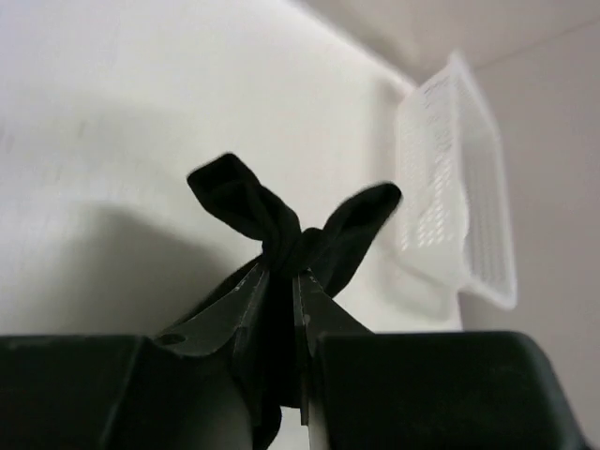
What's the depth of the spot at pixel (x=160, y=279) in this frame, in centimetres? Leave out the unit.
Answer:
24.6
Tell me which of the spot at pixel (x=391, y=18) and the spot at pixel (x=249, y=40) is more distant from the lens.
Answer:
spot at pixel (x=391, y=18)
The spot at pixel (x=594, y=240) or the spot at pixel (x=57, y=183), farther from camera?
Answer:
spot at pixel (x=594, y=240)
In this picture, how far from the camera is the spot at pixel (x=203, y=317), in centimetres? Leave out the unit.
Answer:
8.9
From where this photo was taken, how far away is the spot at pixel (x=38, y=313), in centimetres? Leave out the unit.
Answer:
19.1
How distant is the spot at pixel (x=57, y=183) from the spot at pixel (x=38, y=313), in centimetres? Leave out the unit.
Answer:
7.2
